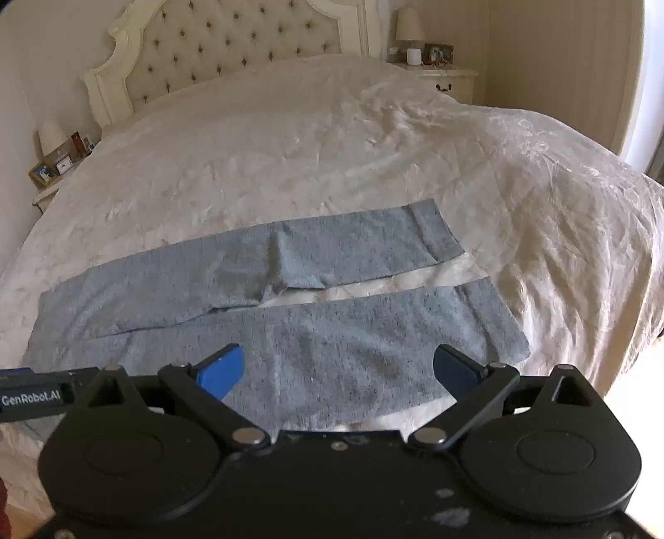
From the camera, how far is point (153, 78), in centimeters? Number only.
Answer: 129.5
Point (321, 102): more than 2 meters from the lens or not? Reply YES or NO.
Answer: NO
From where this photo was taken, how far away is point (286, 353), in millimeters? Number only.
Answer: 332
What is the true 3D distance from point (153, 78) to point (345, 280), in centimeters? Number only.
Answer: 185.1
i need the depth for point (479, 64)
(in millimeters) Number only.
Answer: 1507
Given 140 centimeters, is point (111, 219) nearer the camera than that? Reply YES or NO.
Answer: YES
